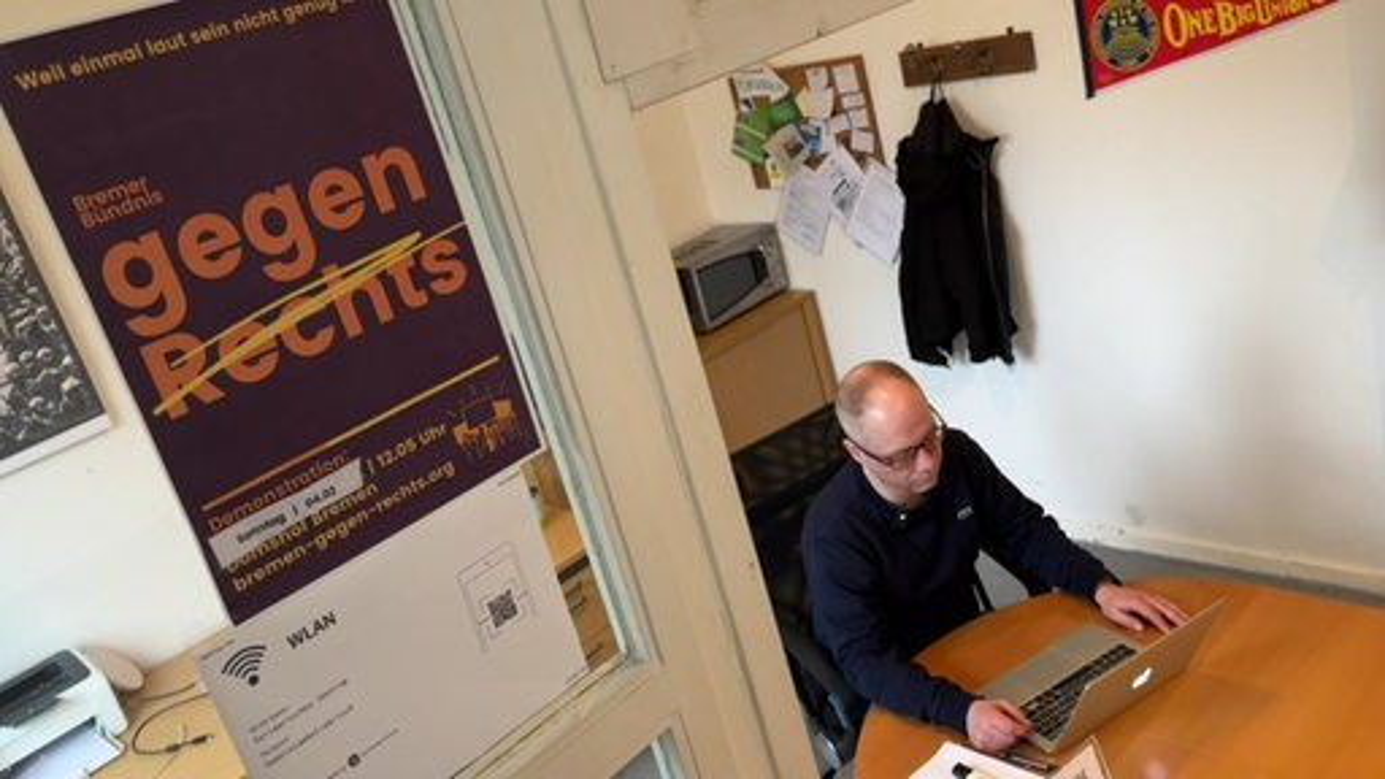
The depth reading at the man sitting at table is 2.85 m.
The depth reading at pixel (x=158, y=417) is 1.39 m.
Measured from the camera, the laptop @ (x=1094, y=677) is 2.47 m away.
